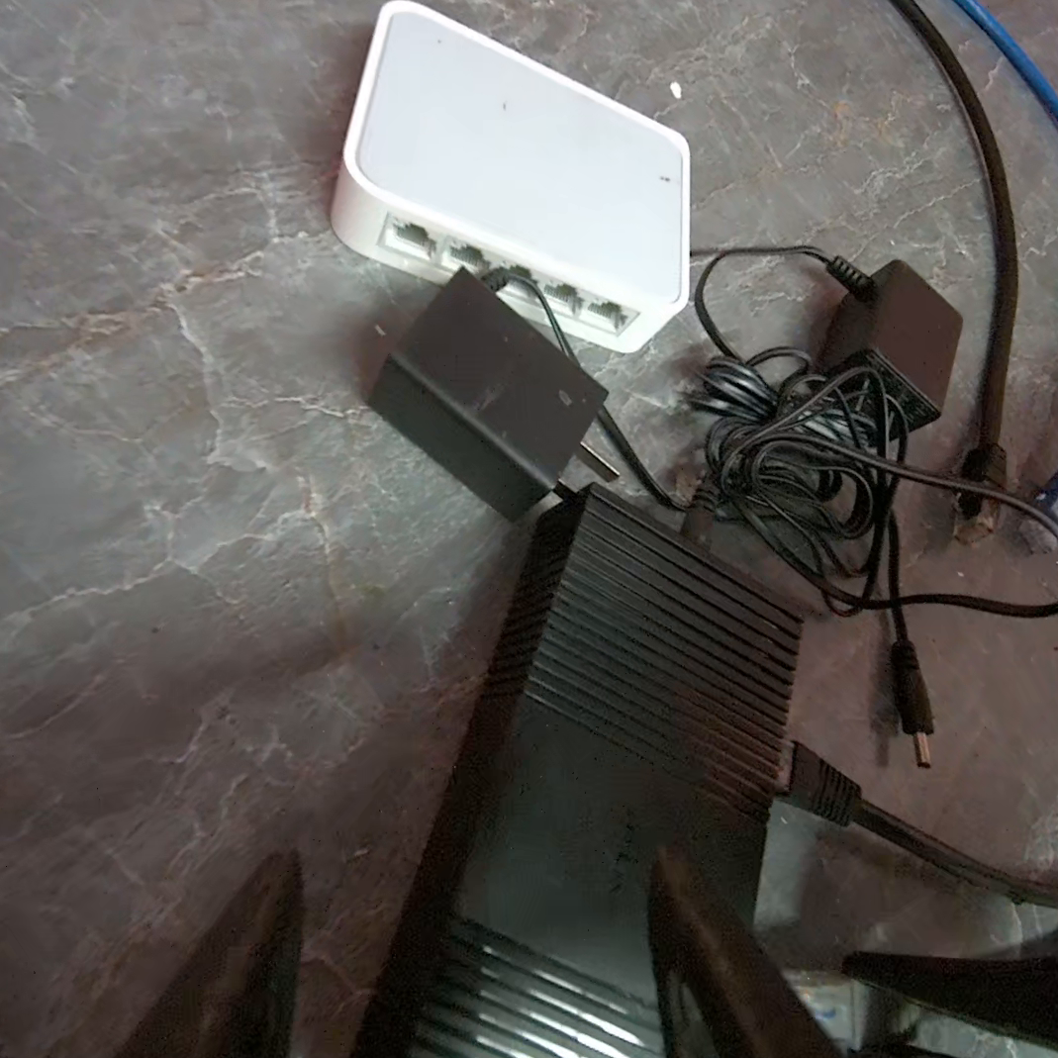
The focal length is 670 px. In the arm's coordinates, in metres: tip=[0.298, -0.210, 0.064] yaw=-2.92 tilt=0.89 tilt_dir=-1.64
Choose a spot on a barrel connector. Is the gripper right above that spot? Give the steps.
Barrel connector: pixel (916, 711)
Spot straight below the gripper: (379, 854)
Gap right in the image ≈ 0.160 m
Gap up in the image ≈ 0.032 m
Image right, in the arm's axes = (cos(yaw), sin(yaw)) = (cos(-2.92), sin(-2.92)) = (-0.976, -0.220)
Image up, in the arm's axes = (-sin(yaw), cos(yaw)) = (0.220, -0.976)
Move = gap right × image right + gap up × image up = 0.160 × (-0.976, -0.220) + 0.032 × (0.220, -0.976) = (-0.149, -0.066) m
Goal = tip + move = (0.298, -0.210) + (-0.149, -0.066) = (0.149, -0.276) m
Distance to move = √((-0.149)² + (-0.066)²) = 0.163 m
Lined up (within 0.02 m)? 0.163 ≥ 0.02, so no
